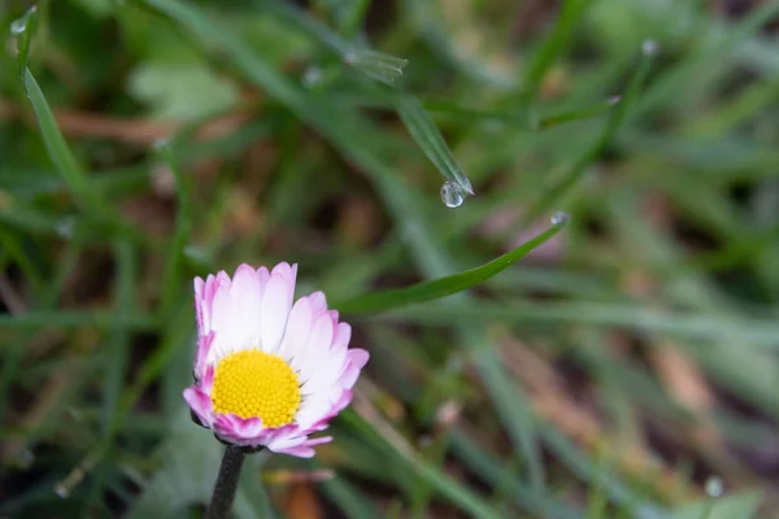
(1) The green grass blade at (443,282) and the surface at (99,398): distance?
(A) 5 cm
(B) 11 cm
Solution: A
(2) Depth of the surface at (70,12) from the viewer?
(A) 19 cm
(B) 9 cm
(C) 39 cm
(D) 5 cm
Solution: A
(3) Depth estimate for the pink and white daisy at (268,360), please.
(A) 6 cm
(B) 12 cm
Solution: B
